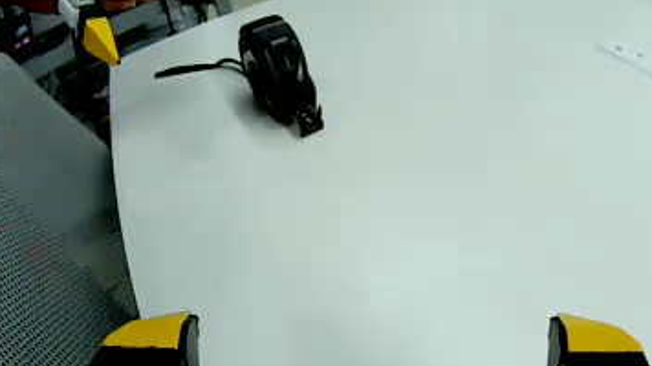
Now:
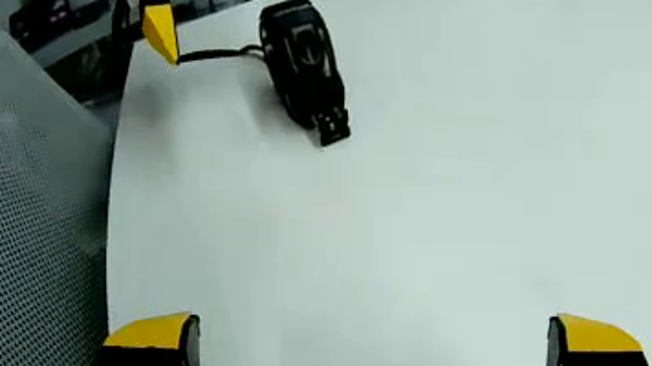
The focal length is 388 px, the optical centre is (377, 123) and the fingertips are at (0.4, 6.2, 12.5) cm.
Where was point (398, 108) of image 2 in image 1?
[364, 105]
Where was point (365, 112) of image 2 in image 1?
[335, 111]
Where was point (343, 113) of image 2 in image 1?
[317, 109]
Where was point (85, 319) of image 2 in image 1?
[101, 320]
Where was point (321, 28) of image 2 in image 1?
[294, 39]
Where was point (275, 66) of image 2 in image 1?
[255, 76]
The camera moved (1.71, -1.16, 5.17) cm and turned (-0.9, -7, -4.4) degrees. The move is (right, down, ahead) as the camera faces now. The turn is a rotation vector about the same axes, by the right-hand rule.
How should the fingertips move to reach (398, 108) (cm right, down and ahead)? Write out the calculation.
In image 1: (364, 105)
Lens distortion: small
With the camera's turn undone = (364, 105) rotated by (0.9, 7, 4.4) degrees = (413, 100)
Disparity in x = 413 - 398 = 15 px
Pixels from centre = 413 - 377 = 36 px
Depth = (focal length × move right - pixels from centre × move ahead) / disparity = (388 × 1.71 - 36 × 5.17) / 15 = (663.48 - 186.12) / 15 = 477.36 / 15 = 31.8 cm
Right of the camera = (x - centre x) × depth / focal length = (398 - 377) × 31.8 / 388 = 1.7 cm
Down from the camera = (y - centre y) × depth / focal length = (108 - 123) × 31.8 / 388 = -1.2 cm
Offset = (right, down, depth) - fingertips = (1.7, -1.2, 31.8) - (0.4, 6.2, 12.5) = (1.3, -7.4, 19.3) cm
Between the fingers? no
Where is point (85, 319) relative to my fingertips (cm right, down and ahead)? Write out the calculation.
In image 1: (101, 320)
Lens distortion: too large to triangulate
Depth by eye ≈ 17.5 cm
Right of the camera ≈ -19.0 cm
Down from the camera ≈ 12.7 cm
Offset = (right, down, depth) - fingertips = (-19.0, 12.7, 17.5) - (0.4, 6.2, 12.5) = (-19.4, 6.5, 5.0) cm
Between the fingers? no
